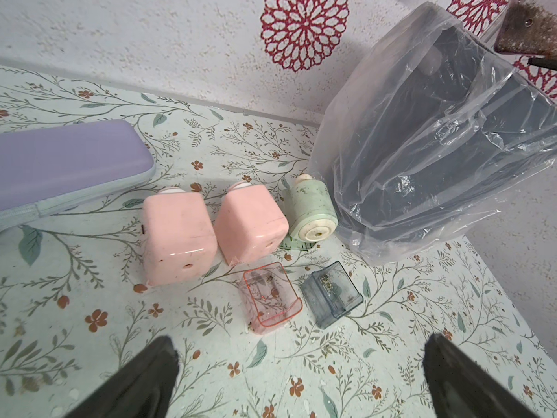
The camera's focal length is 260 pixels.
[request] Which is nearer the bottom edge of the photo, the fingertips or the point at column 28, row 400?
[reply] the point at column 28, row 400
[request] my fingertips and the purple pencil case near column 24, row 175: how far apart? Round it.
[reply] 29 centimetres
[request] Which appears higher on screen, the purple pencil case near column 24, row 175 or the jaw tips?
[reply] the purple pencil case near column 24, row 175
